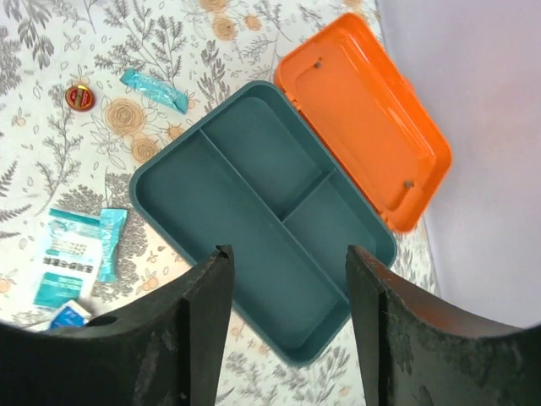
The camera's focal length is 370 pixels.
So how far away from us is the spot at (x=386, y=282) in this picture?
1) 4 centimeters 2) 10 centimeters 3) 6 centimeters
2
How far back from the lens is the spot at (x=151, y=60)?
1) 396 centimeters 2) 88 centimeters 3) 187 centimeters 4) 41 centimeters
4
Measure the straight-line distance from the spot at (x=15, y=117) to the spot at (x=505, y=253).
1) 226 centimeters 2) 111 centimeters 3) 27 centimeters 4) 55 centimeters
4
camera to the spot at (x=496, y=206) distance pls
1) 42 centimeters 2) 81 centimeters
1
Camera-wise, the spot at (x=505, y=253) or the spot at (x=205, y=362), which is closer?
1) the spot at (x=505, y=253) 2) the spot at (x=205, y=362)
2
